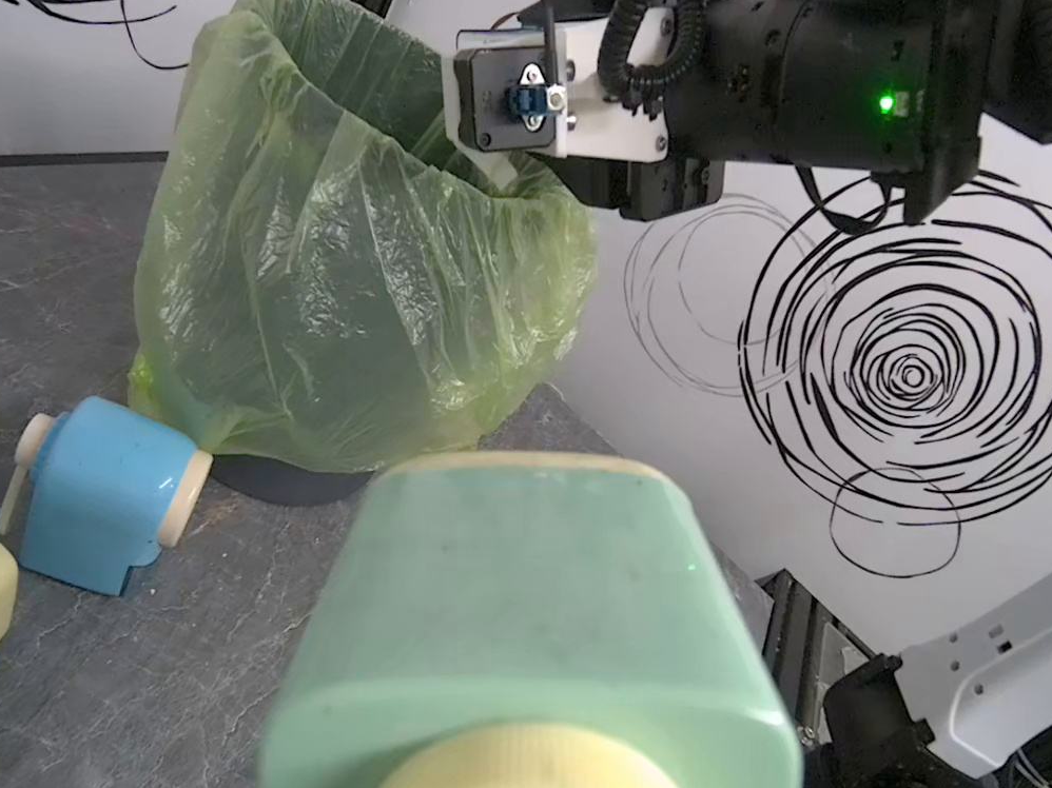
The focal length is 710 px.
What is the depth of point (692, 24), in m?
0.274
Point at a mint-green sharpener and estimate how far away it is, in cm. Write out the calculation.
Location: (528, 759)
Edge pixels: (260, 756), (800, 756)
Apparent size = 800 - 260 = 540 px
True size ≈ 5.4 cm
Distance = focal length · true size / apparent size = 710 · 5.4 / 540 = 7.1 cm
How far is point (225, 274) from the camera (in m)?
0.319
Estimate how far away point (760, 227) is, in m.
0.692
